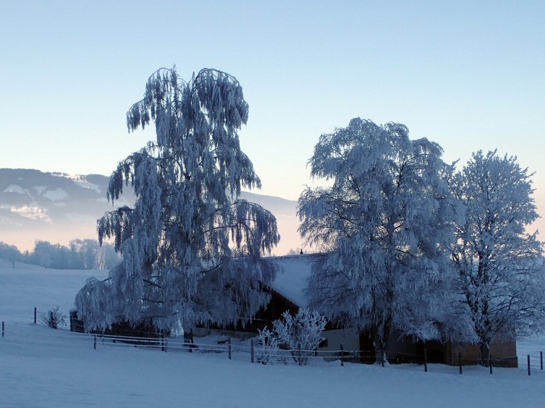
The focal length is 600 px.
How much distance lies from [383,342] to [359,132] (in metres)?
9.82

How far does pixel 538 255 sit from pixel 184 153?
17.2 meters

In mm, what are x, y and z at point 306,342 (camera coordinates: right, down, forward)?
(1463, 5965, 25767)

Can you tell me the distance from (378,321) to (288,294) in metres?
4.97

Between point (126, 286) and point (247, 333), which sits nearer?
point (126, 286)

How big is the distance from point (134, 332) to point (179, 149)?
36.1ft

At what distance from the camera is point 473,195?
29081 millimetres

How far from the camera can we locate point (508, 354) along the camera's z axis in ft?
101

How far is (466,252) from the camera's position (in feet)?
94.8

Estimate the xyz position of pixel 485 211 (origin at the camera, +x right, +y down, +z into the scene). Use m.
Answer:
(10.12, 0.36, 28.58)

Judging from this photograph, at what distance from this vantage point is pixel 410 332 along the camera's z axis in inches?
1052

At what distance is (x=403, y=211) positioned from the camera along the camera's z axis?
27.1 meters

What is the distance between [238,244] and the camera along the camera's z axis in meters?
28.5

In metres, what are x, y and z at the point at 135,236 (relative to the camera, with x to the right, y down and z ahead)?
(-6.08, 1.47, 26.82)

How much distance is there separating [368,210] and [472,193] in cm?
576

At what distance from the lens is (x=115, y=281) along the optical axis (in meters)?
27.1

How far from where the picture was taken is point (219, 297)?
1100 inches

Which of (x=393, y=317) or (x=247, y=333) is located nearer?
(x=393, y=317)

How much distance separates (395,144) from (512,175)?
6.04 meters

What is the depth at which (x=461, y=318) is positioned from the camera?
27.0 meters
